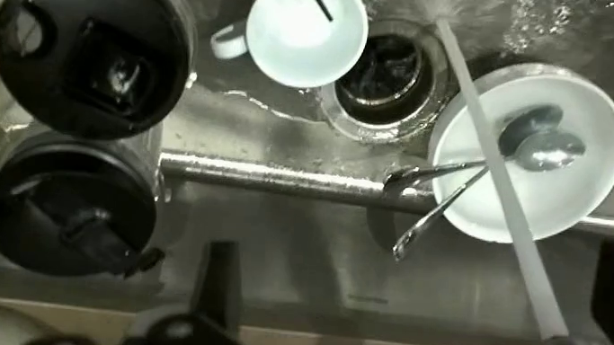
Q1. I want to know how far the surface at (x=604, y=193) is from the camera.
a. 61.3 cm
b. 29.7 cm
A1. a.

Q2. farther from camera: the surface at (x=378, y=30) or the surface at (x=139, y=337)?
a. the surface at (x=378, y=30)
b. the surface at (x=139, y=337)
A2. a.

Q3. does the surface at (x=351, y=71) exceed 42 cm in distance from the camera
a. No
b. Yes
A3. b.

